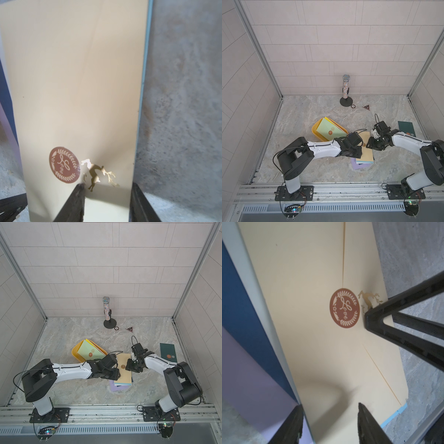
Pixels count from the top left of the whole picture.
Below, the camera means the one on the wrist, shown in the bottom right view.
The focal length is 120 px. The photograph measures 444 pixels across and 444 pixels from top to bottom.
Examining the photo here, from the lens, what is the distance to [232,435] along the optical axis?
87 millimetres

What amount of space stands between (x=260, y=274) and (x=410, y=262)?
0.560 ft

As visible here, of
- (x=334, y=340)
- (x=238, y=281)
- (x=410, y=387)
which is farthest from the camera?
(x=410, y=387)

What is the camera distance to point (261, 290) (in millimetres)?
82

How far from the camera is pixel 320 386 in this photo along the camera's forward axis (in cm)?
10.9

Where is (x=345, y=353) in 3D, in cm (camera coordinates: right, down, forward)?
(1.1, 1.8, 11.4)

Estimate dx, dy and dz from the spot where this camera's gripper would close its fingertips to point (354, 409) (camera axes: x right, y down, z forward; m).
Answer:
(0.023, 0.021, 0.034)

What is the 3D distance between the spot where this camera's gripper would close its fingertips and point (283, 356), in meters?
0.053

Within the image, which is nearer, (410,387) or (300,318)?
(300,318)

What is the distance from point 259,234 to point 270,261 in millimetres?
15

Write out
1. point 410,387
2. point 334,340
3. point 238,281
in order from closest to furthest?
point 238,281 < point 334,340 < point 410,387

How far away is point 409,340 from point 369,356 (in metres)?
0.043

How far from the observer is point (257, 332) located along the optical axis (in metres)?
0.087

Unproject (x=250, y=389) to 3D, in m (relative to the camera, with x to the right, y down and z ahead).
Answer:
(-0.061, 0.039, 0.090)

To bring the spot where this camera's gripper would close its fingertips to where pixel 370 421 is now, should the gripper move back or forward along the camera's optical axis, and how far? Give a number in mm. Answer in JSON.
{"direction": "back", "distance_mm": 23}

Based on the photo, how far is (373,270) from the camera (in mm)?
129

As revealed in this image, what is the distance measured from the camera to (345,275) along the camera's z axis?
109 millimetres

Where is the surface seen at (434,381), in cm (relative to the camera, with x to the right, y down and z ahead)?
(17.6, 7.9, 21.3)

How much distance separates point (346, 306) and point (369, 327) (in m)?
0.030

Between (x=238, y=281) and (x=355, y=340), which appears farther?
(x=355, y=340)

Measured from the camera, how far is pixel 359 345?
4.75 inches

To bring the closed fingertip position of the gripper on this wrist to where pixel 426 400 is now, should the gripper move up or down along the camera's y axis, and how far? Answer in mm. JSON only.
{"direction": "down", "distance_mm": 52}

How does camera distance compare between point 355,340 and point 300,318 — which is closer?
point 300,318

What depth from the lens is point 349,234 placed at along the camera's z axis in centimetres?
10.9

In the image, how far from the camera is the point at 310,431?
0.365 ft

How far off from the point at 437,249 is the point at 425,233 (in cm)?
3.4
